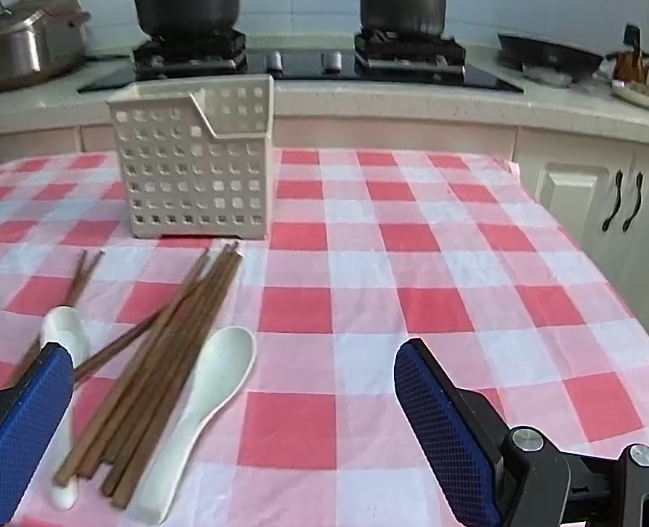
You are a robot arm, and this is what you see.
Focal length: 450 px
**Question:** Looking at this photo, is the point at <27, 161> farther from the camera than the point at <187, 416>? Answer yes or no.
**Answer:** Yes.

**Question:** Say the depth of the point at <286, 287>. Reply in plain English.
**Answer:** Around 373 mm.

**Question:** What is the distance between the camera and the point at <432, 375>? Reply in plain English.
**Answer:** 106 mm from the camera.

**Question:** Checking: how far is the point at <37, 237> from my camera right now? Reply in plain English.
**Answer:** Approximately 423 mm.

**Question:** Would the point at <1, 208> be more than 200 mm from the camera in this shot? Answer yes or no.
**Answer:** Yes.

